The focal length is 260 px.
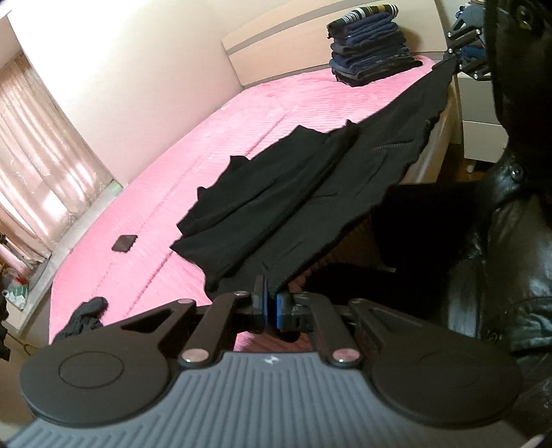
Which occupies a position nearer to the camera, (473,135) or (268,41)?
(473,135)

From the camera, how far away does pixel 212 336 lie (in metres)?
0.077

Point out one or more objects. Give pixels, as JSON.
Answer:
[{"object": "black leather jacket", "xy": [510, 241]}, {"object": "bed", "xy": [241, 114]}]

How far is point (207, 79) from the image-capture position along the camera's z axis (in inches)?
71.06

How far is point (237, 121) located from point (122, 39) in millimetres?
1254

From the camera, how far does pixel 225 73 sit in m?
1.866

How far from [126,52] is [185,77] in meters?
0.534

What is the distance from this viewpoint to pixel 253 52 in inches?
65.13

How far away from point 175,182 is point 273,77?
4.095 feet

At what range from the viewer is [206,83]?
181.6 centimetres

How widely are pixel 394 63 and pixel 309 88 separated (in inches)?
18.68

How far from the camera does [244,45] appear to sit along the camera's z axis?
1647mm

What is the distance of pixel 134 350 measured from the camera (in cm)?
6.3

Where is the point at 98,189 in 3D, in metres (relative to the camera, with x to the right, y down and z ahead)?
(-1.734, -0.409, 2.201)

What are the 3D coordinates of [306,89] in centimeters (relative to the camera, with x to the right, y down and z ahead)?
(17.7, -70.8, 117.4)

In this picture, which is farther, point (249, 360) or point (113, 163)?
point (113, 163)

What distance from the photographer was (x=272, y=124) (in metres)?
0.988

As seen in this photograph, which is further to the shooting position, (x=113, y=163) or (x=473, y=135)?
(x=113, y=163)
